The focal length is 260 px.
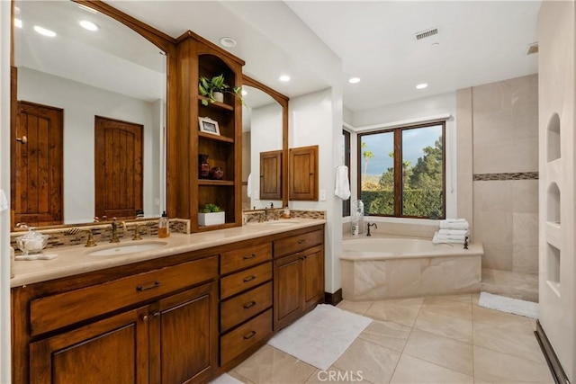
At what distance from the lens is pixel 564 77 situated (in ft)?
5.19

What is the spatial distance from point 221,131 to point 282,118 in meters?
0.97

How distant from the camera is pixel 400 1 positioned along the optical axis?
2082mm

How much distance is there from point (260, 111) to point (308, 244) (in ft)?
5.05

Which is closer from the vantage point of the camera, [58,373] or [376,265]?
[58,373]

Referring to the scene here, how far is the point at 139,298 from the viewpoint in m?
1.29

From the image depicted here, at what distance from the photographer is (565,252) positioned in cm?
162

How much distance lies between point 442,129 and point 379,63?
5.63 ft

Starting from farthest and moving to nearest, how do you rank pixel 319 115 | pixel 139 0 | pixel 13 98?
pixel 319 115 > pixel 139 0 > pixel 13 98

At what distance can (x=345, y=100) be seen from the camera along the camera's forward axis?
166 inches

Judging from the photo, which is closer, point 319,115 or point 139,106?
point 139,106

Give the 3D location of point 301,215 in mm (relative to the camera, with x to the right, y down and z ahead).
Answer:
(164, 275, 3109)

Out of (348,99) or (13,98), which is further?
(348,99)

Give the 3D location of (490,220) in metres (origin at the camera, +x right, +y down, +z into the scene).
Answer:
(2.81, 0.40, 3.68)

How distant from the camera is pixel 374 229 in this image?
4.43m

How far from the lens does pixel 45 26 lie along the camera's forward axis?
1483mm

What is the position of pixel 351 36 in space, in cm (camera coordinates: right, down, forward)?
(61, -150, 254)

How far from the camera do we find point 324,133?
9.62 feet

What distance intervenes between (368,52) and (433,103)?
1.84 metres

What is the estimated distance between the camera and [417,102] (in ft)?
13.7

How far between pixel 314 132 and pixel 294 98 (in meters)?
0.52

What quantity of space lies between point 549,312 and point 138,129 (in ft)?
10.5

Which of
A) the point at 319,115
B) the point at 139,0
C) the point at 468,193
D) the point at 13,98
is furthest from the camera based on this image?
the point at 468,193
